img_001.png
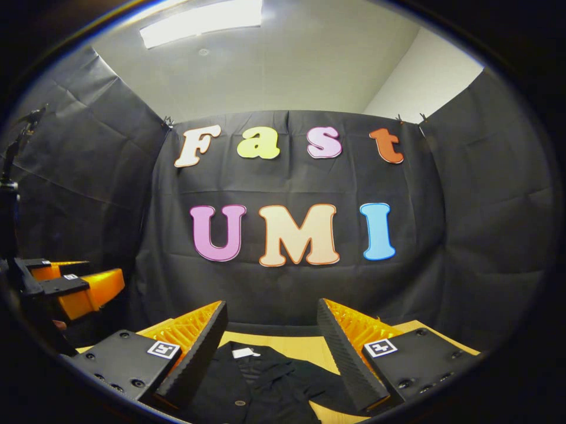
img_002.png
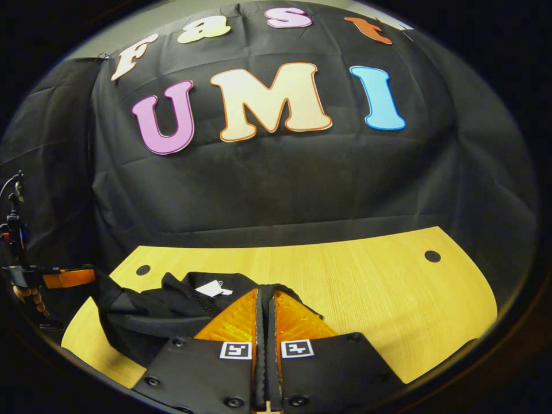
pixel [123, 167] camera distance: 62.2 centimetres
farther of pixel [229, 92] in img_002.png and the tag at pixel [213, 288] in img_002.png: pixel [229, 92] in img_002.png
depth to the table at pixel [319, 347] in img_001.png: 53.1 centimetres
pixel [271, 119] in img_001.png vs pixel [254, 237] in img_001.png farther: pixel [271, 119] in img_001.png
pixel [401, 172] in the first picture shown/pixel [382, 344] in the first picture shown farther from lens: pixel [401, 172] in the first picture shown
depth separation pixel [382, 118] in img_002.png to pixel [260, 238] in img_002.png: 23.9 centimetres
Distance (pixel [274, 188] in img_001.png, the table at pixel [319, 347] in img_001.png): 81.3 centimetres
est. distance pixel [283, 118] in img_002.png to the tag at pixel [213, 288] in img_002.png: 58.8 centimetres
